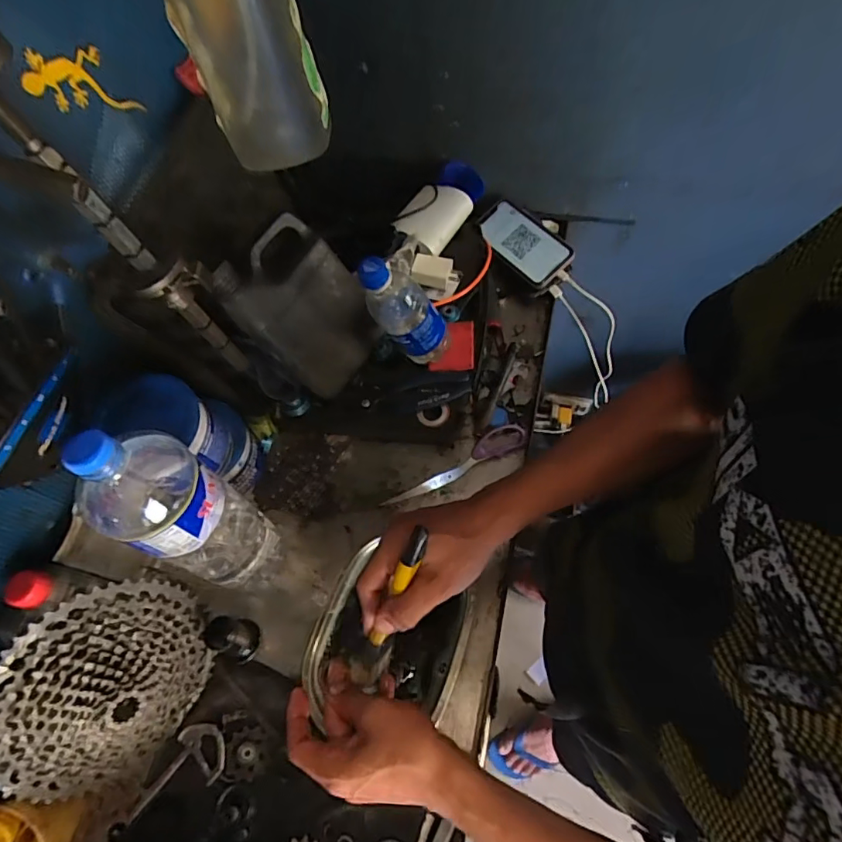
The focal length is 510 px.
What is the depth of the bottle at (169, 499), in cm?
47.9
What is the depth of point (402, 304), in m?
0.553
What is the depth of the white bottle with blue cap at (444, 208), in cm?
73.6
